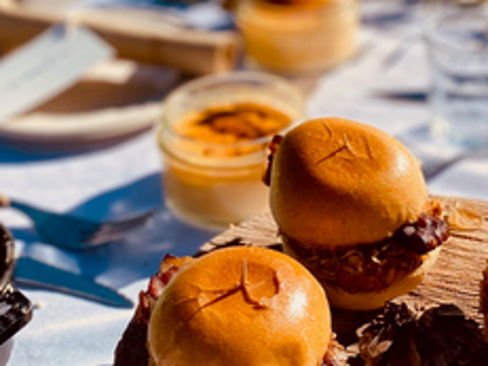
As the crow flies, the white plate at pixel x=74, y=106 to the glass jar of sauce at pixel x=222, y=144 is 0.16 m.
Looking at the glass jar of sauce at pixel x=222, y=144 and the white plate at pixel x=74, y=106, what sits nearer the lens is the glass jar of sauce.
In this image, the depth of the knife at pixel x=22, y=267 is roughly 0.67 m.
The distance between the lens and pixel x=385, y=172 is 0.60 m.
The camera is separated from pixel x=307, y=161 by 0.60 m.
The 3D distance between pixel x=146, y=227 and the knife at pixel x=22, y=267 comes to 0.08 m.
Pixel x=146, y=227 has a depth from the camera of 0.71 m.
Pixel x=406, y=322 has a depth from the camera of 0.57 m.
